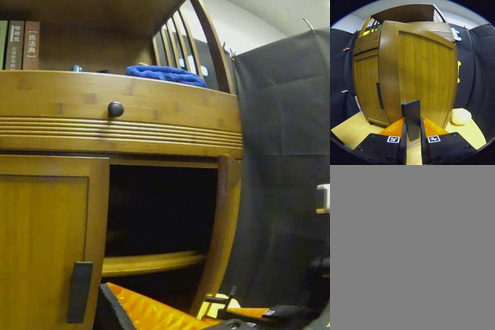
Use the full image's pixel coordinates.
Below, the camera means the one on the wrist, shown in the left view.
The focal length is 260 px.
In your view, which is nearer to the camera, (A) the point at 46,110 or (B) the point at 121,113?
(A) the point at 46,110

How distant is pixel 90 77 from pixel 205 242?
0.48 metres

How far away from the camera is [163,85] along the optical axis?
45.4 cm

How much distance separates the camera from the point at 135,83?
0.43 meters

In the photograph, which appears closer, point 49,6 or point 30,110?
point 30,110

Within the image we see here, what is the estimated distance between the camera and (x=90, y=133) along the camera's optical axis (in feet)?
1.26

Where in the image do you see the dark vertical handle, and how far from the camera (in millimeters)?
[79,291], 352 millimeters

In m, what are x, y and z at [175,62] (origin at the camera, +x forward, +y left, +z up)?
(0.775, -0.065, 0.365)

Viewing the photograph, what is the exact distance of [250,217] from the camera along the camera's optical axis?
1.06m

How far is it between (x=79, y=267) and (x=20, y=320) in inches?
7.37

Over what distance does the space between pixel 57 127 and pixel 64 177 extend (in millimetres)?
90

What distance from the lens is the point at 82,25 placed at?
0.77 m

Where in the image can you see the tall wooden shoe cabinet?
(86,141)

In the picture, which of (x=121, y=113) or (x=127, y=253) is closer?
(x=121, y=113)

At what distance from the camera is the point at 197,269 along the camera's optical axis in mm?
596

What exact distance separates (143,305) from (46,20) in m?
0.95

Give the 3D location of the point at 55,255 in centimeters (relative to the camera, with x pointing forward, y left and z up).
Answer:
(36.3, 16.7, -17.3)

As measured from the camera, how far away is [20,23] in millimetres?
547

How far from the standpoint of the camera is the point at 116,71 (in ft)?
2.79
